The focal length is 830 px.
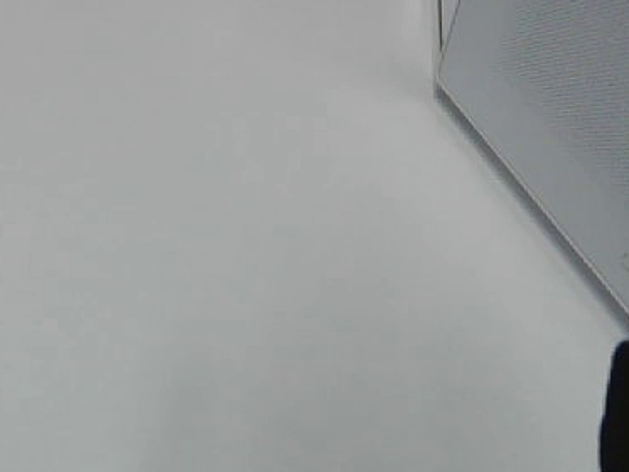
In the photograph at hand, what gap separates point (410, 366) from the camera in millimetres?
409

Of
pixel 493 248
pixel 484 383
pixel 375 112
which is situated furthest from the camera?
pixel 375 112

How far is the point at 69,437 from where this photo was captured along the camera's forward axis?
36.9 cm

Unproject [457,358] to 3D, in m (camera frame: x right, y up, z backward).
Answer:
(0.069, -0.059, -0.414)

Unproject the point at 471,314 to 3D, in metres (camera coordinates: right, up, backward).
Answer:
(0.079, -0.039, -0.431)

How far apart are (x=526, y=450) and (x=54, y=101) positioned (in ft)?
1.08

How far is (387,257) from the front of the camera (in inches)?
17.67

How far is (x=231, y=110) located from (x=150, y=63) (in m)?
0.07

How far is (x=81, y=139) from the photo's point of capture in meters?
0.48

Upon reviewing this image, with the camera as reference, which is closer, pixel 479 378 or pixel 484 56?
pixel 479 378

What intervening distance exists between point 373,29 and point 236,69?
0.10 meters

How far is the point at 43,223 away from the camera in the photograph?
0.44 m

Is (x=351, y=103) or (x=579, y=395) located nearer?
(x=579, y=395)

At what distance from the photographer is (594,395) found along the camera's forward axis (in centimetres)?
41.0

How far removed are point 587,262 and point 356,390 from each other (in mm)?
143

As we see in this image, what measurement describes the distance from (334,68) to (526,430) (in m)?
0.26

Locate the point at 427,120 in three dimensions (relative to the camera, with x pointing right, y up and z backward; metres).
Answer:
(0.070, 0.072, -0.518)

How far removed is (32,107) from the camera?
1.627 feet

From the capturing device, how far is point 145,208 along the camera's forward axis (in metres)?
0.46

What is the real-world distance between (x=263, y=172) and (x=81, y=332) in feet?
0.46

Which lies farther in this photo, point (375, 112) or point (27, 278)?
point (375, 112)

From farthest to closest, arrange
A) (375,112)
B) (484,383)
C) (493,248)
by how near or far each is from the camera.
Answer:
(375,112), (493,248), (484,383)

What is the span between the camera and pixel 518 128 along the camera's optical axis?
462 millimetres
